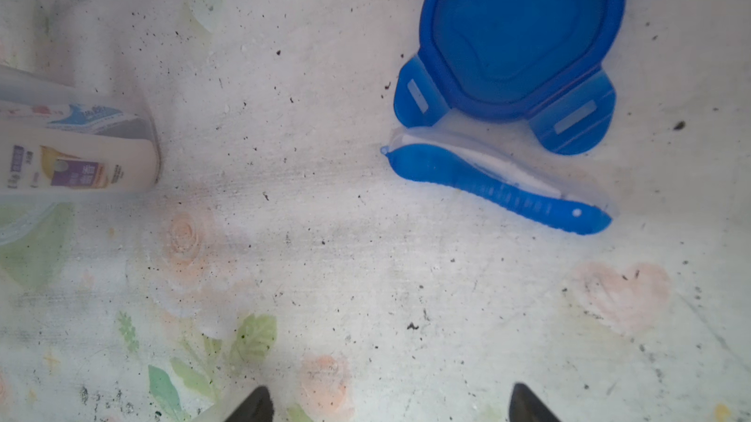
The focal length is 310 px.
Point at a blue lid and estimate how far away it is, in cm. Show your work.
Position in the image: (523, 7)
Opposite edges: (423, 6), (613, 39)
Apparent size = sqrt((613 - 423)^2 + (39 - 6)^2) = 193 px
True size ≈ 8.8 cm
Depth = focal length * true size / apparent size = 310 * 8.8 / 193 = 14.1 cm
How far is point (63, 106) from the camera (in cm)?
19.8
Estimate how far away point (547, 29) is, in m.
0.14
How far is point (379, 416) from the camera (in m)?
0.20
